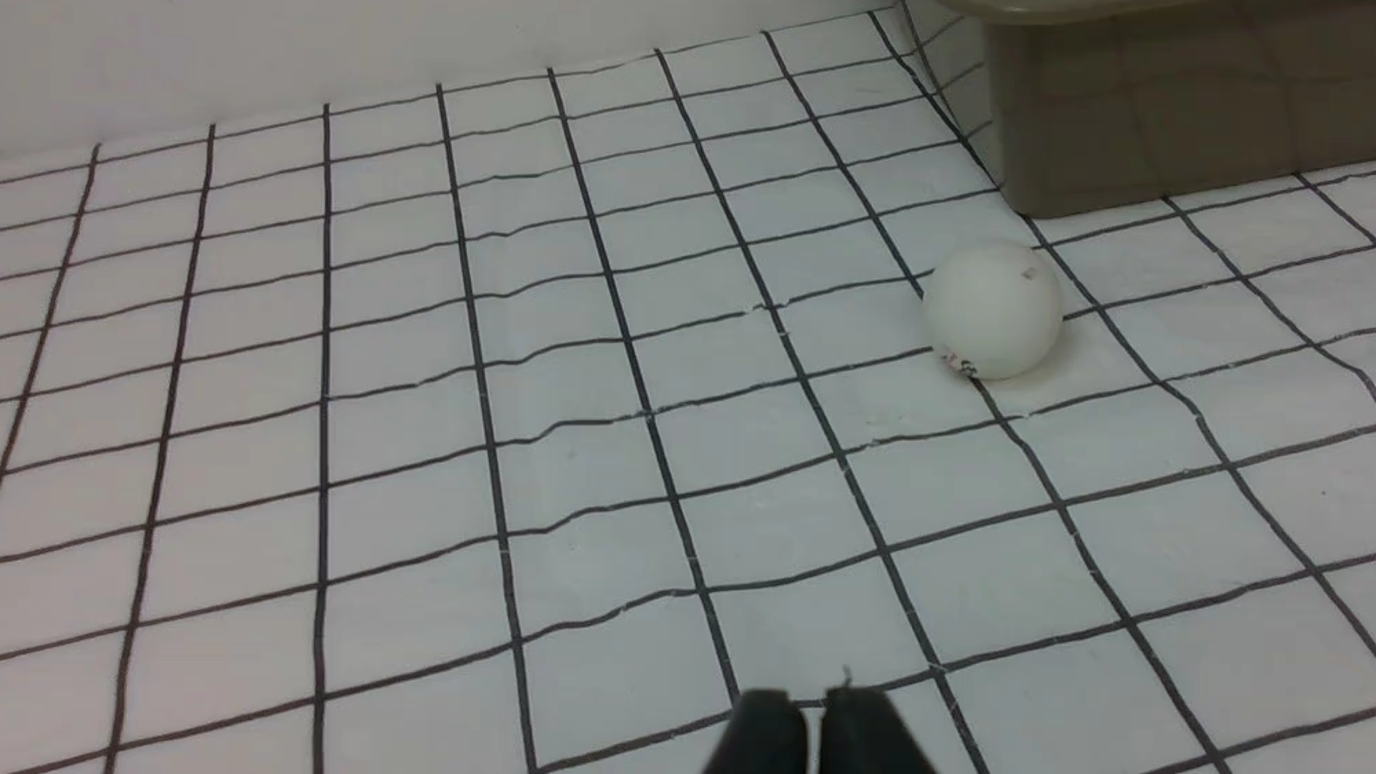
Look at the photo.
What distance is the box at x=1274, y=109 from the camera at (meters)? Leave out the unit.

0.408

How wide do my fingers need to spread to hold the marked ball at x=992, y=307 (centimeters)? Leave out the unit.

4.0

